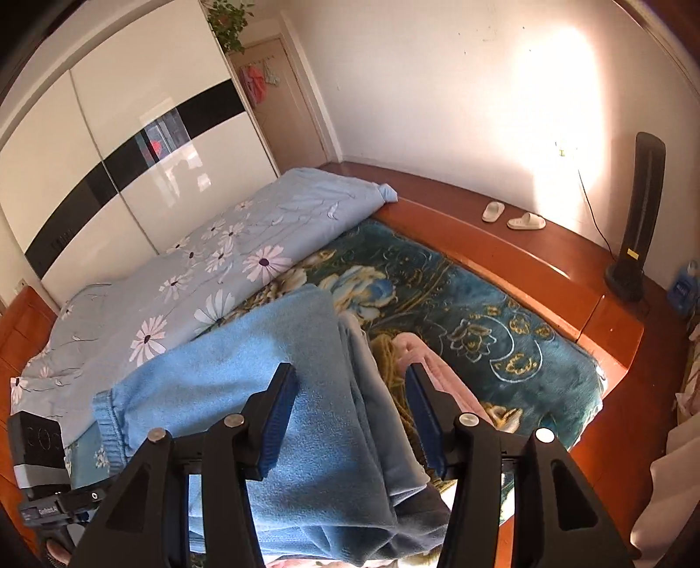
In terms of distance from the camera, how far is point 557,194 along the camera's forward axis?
1.06 metres

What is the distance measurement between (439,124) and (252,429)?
202.6 centimetres

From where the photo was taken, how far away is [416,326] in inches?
17.78

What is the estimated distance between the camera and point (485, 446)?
63 millimetres

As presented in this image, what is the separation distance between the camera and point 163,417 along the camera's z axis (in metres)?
0.14

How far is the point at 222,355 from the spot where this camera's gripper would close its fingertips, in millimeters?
98

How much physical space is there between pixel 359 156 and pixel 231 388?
309.8 cm

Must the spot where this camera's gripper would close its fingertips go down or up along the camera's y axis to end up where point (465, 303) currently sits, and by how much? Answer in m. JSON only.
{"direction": "up", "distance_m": 0.032}

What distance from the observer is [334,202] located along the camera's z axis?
2.428 ft

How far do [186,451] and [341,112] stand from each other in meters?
3.15

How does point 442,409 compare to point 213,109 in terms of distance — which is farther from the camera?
point 213,109

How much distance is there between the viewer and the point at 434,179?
77.91 inches

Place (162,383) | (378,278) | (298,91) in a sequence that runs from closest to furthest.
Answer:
(162,383) < (378,278) < (298,91)

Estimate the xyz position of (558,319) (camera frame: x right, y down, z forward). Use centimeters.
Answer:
(35.4, 3.2, 35.3)

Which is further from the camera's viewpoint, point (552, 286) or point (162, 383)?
point (552, 286)

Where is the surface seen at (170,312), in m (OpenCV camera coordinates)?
(-0.559, 0.036, 0.712)

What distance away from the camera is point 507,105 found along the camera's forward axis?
3.174 feet

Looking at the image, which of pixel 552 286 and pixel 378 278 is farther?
pixel 378 278

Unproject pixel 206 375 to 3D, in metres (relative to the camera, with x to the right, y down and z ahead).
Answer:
(-0.097, 0.051, 0.160)

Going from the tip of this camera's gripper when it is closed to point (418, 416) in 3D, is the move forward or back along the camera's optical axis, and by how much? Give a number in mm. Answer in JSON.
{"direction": "back", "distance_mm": 36}

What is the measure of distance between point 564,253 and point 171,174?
2343mm

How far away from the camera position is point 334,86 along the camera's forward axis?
2.17 m

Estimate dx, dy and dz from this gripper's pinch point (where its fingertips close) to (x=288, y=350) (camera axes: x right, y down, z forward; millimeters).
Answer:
(-38, -7, 28)

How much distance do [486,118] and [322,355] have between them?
169.8cm

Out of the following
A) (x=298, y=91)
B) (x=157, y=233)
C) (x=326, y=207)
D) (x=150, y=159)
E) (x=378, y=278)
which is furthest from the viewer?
(x=298, y=91)

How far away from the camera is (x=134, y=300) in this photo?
0.95 metres

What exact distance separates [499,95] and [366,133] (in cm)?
163.3
